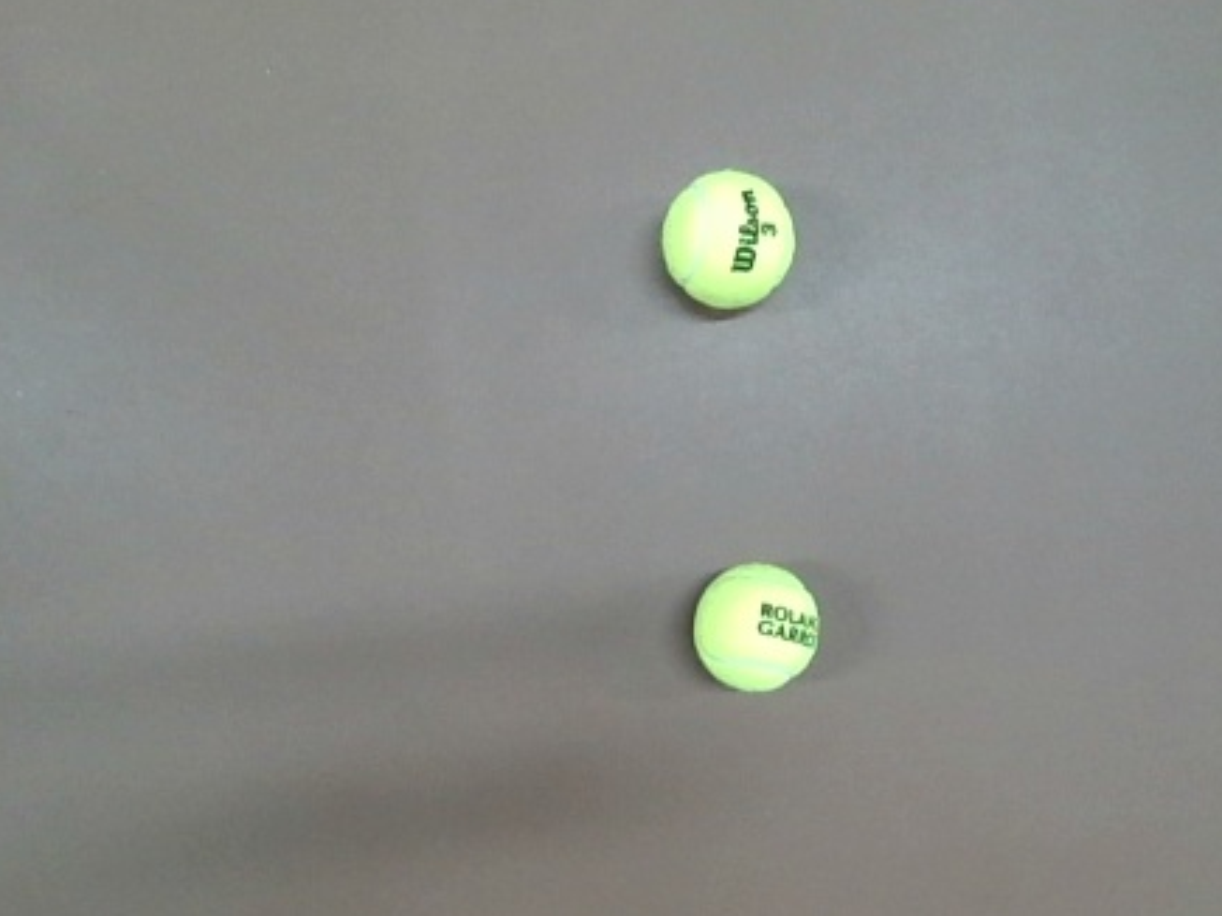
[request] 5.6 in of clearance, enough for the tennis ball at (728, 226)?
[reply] Yes.
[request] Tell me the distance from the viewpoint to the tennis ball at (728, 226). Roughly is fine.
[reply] Approximately 54 cm.
